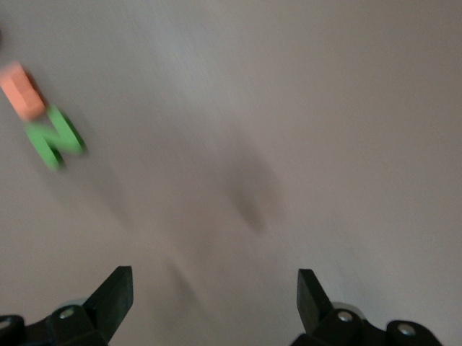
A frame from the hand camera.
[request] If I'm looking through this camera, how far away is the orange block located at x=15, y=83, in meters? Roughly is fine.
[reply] Approximately 0.19 meters.
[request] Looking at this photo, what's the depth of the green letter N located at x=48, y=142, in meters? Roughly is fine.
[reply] It's about 0.20 meters away.
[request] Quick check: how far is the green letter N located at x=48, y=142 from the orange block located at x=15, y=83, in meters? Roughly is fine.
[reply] Estimated: 0.05 meters.
